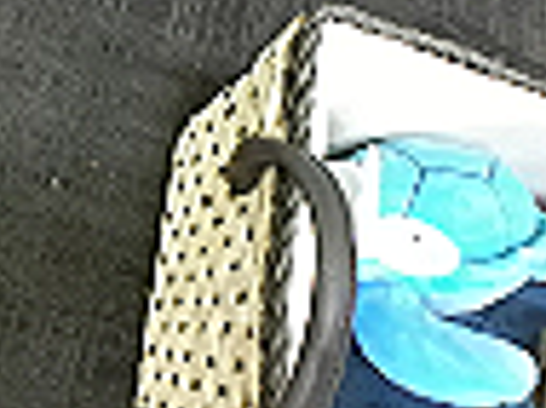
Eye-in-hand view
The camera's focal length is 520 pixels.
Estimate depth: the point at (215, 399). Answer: 9.1 inches
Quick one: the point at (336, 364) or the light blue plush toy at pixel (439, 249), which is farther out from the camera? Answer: The light blue plush toy at pixel (439, 249)
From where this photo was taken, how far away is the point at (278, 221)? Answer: 8.7 inches
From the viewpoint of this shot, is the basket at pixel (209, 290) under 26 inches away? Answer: Yep
